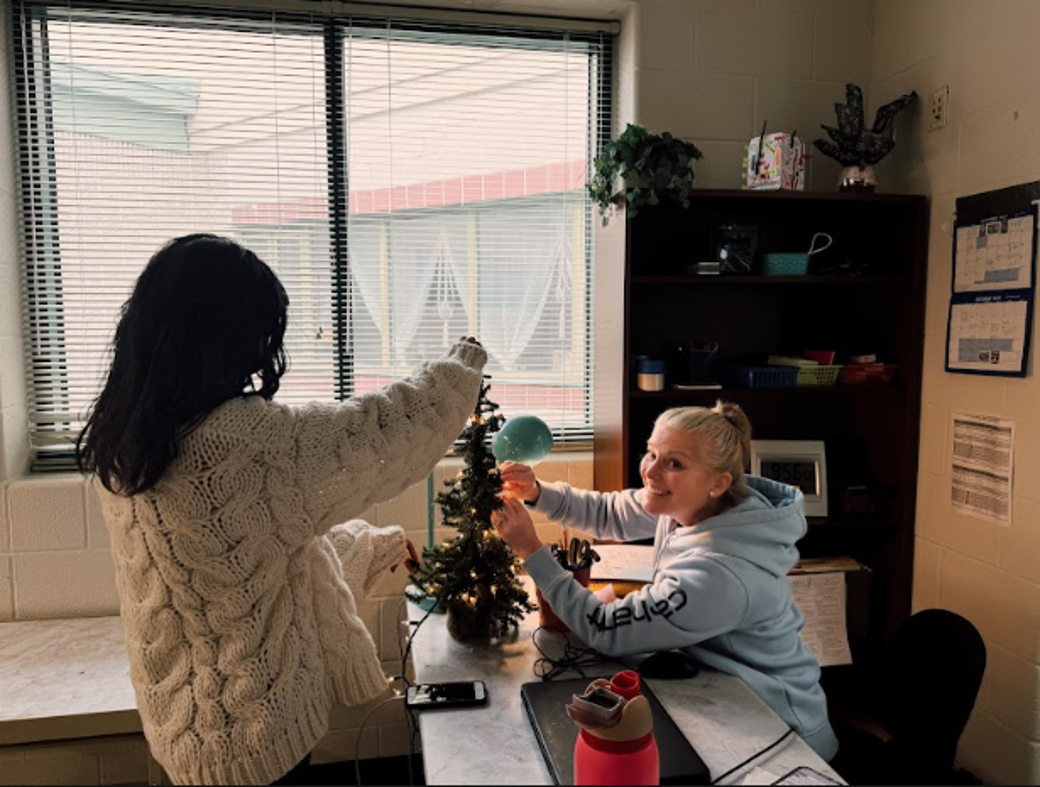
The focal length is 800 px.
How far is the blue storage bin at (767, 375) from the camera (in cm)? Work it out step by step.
Opposite edges: (727, 376), (797, 378)
Real span ≈ 21.2 cm
Span in pixels = sqrt((797 - 727)^2 + (378 - 376)^2) = 70 px
Distance = focal length * real span / span in pixels = 800 * 21.2 / 70 = 242.3 cm
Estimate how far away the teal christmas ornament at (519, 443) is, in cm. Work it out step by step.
Opposite edges: (492, 440), (553, 440)
Real span ≈ 13.9 cm
Span in pixels = 553 - 492 = 61 px
Distance = focal length * real span / span in pixels = 800 * 13.9 / 61 = 182.3 cm
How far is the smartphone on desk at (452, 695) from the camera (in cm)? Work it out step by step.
Opposite edges: (405, 698), (488, 692)
Real span ≈ 15.2 cm
Span in pixels = sqrt((488 - 405)^2 + (698 - 692)^2) = 83 px
Distance = focal length * real span / span in pixels = 800 * 15.2 / 83 = 146.5 cm
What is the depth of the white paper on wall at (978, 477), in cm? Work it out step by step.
Opposite edges: (984, 416), (979, 518)
Real span ≈ 28.6 cm
Span in pixels = sqrt((984 - 979)^2 + (518 - 416)^2) = 102 px
Distance = focal length * real span / span in pixels = 800 * 28.6 / 102 = 224.3 cm
